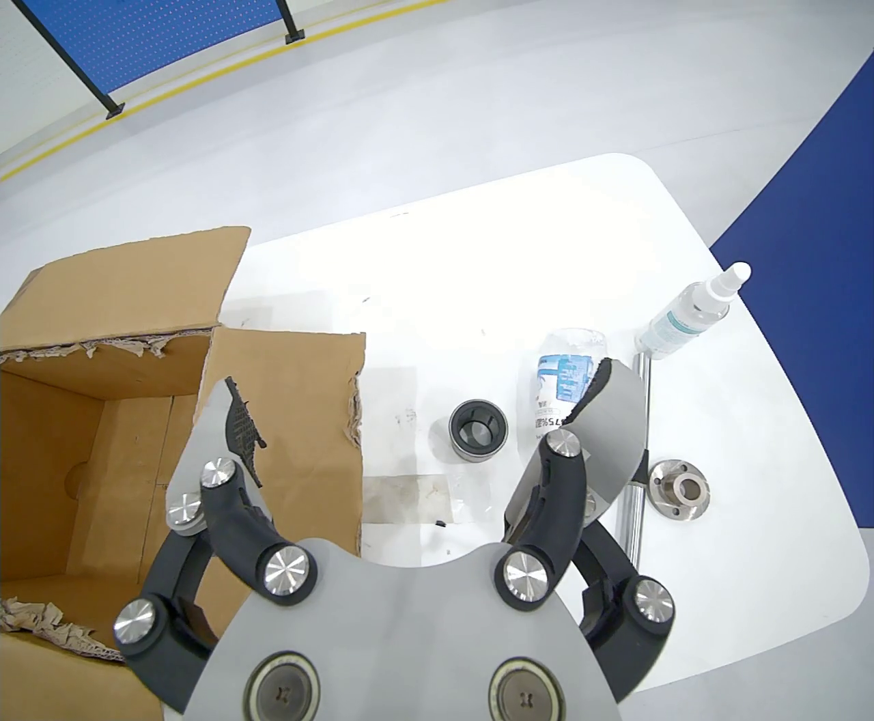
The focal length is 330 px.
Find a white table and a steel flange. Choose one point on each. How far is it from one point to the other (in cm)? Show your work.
White table: pixel (752, 445), depth ~ 31.3 cm
Steel flange: pixel (677, 491), depth ~ 29.1 cm
Difference across the image ~ 11.1 cm
Depth difference = 31.3 - 29.1 = 2.2 cm
Distance = sqrt(difference across the image**2 + depth difference**2) = sqrt(11.1**2 + 2.2**2) = 11.3 cm
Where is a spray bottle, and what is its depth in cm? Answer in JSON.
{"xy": [687, 319], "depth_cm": 28.6}
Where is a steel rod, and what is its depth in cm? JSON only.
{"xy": [629, 520], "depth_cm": 30.0}
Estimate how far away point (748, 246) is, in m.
0.61
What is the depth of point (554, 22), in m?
1.74
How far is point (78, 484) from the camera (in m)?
0.39
